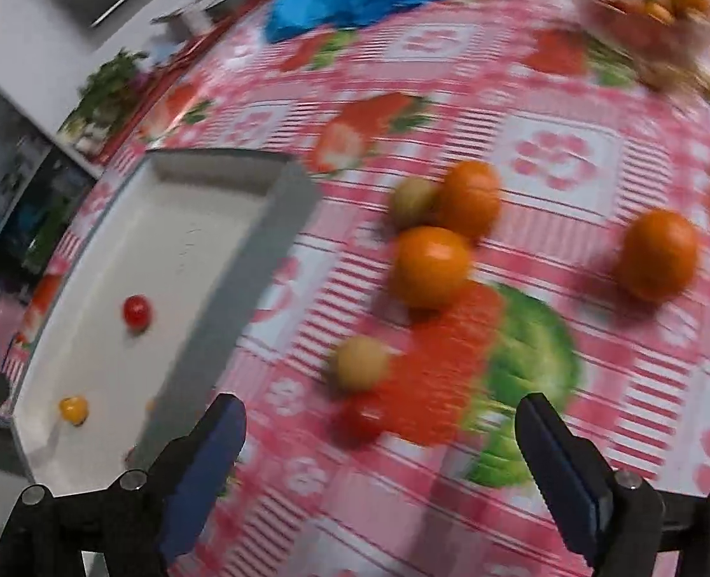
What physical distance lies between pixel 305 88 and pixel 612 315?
0.980 ft

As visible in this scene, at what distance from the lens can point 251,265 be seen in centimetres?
19.9

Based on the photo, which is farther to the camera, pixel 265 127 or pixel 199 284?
pixel 265 127

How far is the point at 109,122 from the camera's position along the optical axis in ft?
4.382

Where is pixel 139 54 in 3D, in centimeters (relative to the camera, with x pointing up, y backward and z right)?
(101.3, -128.5, -95.3)

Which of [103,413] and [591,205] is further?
[103,413]

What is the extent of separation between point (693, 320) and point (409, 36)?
1.024ft

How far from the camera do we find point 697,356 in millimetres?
113

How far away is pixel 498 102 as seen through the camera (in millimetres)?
217

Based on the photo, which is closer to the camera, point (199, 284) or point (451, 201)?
point (451, 201)

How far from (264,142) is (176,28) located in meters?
1.780

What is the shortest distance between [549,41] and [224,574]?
40.4cm

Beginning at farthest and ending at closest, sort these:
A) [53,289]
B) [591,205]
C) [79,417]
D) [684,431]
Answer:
[53,289] > [79,417] > [591,205] > [684,431]

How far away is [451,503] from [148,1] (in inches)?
83.09

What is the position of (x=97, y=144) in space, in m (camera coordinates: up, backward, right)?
(0.591, -1.277, -1.069)

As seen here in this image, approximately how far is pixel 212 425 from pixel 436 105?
0.754 ft

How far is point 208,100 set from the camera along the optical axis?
14.65 inches

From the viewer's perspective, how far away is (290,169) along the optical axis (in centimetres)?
20.2

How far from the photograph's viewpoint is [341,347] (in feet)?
0.520

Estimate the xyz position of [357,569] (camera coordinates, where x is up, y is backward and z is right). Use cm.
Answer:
(-11.6, -13.2, -0.1)

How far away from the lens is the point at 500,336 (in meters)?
0.155

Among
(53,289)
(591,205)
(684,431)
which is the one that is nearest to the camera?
(684,431)

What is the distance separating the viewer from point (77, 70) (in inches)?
46.26
